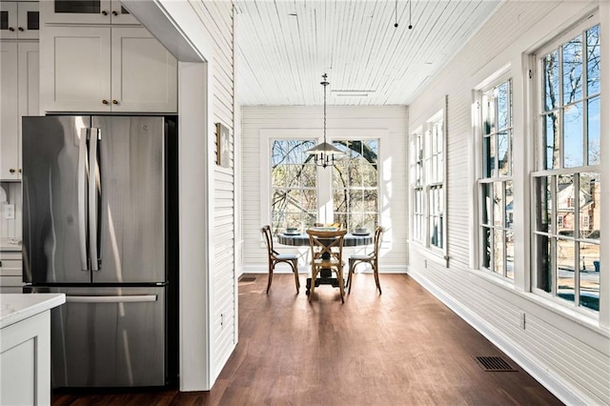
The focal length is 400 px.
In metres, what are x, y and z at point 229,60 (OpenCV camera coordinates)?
(-0.65, -1.23, 3.43)

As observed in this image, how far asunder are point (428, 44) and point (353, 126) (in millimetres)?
2931

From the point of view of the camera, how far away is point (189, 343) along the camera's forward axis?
2688 mm

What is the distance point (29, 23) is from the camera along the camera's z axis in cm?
336

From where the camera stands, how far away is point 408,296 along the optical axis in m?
5.38

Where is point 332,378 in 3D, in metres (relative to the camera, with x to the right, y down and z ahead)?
(0.20, 1.28, 2.89)

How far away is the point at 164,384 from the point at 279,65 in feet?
12.6

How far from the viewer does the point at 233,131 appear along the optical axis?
3.66 m

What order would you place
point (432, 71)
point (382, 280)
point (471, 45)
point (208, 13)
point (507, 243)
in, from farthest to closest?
point (382, 280)
point (432, 71)
point (471, 45)
point (507, 243)
point (208, 13)

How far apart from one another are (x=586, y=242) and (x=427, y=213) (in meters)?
3.56

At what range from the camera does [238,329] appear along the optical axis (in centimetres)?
401

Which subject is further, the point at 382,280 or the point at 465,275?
the point at 382,280

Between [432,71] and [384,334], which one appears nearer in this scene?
[384,334]

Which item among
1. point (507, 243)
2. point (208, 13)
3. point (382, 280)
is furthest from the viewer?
point (382, 280)

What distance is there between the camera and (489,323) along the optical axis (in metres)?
3.73

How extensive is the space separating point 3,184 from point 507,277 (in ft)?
14.9

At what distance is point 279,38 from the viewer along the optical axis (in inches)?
164

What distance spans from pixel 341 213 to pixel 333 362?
4.27 meters

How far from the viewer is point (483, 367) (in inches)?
121

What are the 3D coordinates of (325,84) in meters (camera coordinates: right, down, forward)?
(0.30, -1.72, 5.76)

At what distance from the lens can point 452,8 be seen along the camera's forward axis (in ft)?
11.5

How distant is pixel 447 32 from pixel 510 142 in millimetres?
1387

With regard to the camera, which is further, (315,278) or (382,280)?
(382,280)
